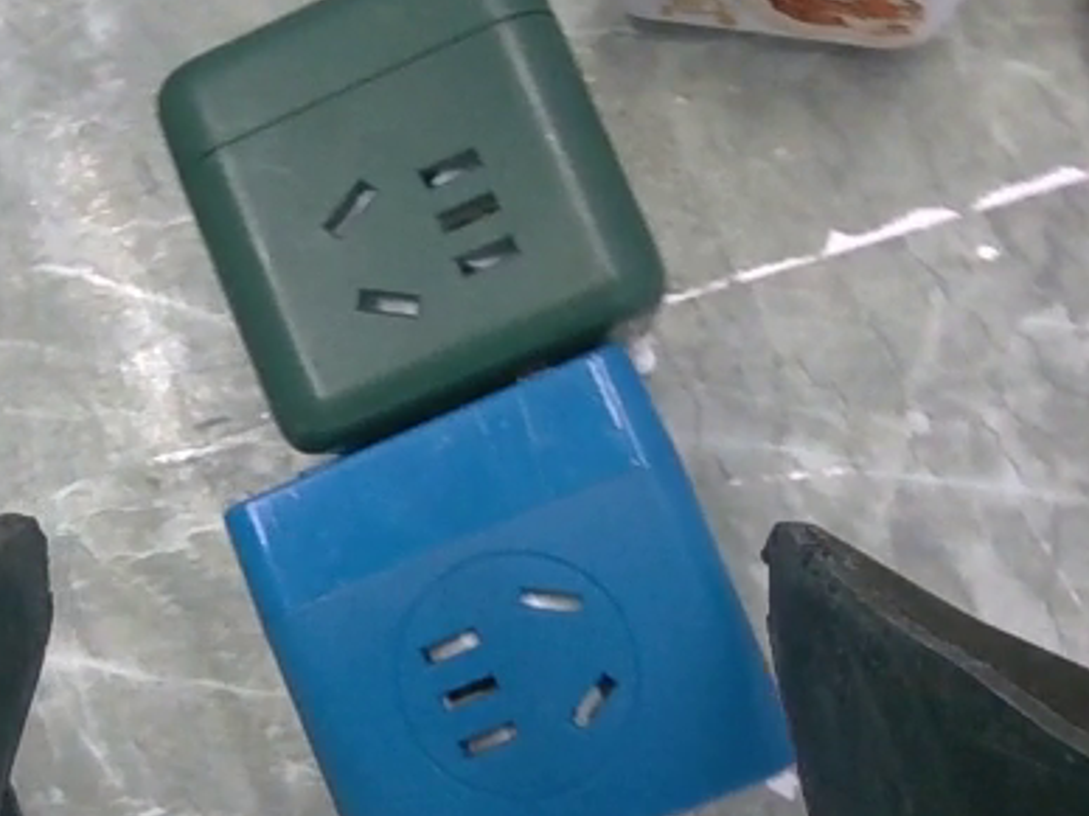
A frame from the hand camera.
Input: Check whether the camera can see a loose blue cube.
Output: yes
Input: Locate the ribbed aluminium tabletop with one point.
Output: The camera can't see the ribbed aluminium tabletop from here.
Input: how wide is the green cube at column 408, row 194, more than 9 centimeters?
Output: no
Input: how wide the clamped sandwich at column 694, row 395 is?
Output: I can't see the clamped sandwich here.
